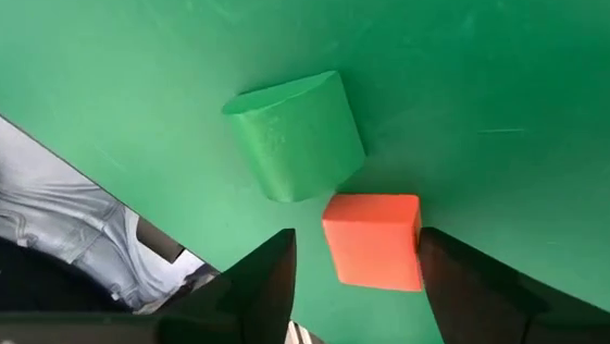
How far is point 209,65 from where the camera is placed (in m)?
0.106

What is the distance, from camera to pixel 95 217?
0.506 meters

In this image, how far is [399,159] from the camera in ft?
0.342

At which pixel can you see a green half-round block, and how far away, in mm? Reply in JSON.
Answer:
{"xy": [297, 135], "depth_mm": 85}

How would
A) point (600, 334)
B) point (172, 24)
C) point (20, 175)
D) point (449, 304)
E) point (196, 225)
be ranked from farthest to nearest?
point (20, 175), point (196, 225), point (172, 24), point (449, 304), point (600, 334)

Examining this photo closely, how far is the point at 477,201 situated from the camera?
0.103 metres

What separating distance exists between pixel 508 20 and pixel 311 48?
4.6cm

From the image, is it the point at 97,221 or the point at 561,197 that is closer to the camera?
the point at 561,197

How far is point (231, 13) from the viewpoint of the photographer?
0.094 m

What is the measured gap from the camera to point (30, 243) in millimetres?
482

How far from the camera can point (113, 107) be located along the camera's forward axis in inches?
5.32

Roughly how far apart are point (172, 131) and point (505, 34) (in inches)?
4.24

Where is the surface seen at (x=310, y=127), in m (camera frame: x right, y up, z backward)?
(0.001, 0.011, -0.086)

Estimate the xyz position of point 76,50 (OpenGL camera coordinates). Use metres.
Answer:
(-0.079, 0.042, -0.125)

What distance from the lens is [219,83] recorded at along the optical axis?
0.108 m

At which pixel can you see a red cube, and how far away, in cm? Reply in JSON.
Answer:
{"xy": [374, 242], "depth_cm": 10.7}

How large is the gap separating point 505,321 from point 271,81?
8.1 centimetres

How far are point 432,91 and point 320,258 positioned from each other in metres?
0.082

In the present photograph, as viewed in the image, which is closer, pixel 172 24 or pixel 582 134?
pixel 582 134
